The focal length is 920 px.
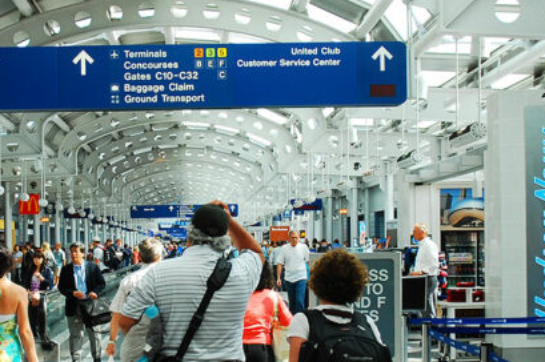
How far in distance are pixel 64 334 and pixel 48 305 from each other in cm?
98

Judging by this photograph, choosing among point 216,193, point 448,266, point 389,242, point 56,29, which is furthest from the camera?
point 216,193

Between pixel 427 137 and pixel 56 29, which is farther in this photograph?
pixel 427 137

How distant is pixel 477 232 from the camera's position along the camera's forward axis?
17.8 meters

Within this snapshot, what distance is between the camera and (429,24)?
15.4 metres

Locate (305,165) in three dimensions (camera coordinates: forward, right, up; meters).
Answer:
(29.83, 1.02, 0.47)

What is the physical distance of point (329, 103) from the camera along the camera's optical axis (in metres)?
11.6

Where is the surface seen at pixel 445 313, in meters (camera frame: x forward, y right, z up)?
(14.38, 2.62, -2.03)

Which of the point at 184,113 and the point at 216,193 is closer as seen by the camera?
the point at 184,113

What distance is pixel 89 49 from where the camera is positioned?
1122 cm

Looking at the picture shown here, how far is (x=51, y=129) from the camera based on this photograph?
2687cm

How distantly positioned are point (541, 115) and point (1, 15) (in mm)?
8837

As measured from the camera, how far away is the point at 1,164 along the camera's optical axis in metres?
27.8

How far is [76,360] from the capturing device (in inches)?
432

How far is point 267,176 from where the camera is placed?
41202 millimetres

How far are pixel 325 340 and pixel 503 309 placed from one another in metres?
7.92

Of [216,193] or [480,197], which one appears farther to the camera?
[216,193]

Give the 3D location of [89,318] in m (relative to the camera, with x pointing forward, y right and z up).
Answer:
(10.44, -2.11, -1.59)

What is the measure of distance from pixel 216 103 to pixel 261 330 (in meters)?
6.03

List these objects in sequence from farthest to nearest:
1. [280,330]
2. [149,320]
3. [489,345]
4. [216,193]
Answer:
1. [216,193]
2. [280,330]
3. [489,345]
4. [149,320]

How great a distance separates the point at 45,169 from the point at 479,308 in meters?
17.7

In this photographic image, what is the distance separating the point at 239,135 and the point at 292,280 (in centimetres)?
1971

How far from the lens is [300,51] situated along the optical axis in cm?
1139
